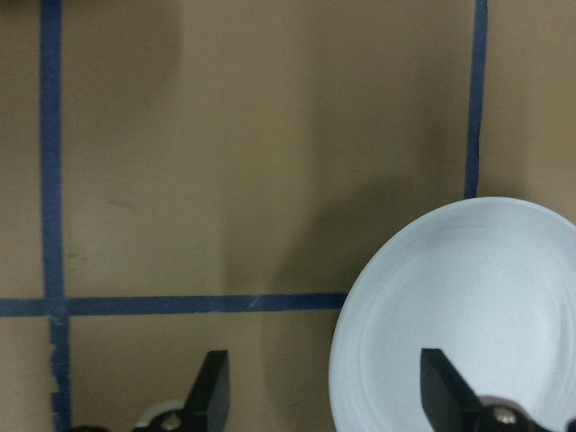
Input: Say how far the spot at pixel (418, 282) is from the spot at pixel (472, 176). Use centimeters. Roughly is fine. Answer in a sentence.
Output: In the real scene, the spot at pixel (418, 282) and the spot at pixel (472, 176) are separated by 8 cm, point to point.
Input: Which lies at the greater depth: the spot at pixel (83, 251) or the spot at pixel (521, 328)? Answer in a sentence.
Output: Checking the spot at pixel (83, 251) against the spot at pixel (521, 328), the farther from the camera turns out to be the spot at pixel (521, 328).
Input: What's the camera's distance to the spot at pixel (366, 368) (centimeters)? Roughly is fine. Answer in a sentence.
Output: Relative to the camera, the spot at pixel (366, 368) sits at a depth of 25 cm.
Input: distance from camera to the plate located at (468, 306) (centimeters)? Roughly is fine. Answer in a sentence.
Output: The camera sees the plate located at (468, 306) at a depth of 27 cm.
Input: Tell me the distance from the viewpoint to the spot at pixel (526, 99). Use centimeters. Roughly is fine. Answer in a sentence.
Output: In this image, the depth of the spot at pixel (526, 99) is roughly 27 cm.
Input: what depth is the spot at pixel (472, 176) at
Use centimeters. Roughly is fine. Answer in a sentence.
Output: The estimated depth of the spot at pixel (472, 176) from the camera is 27 cm.
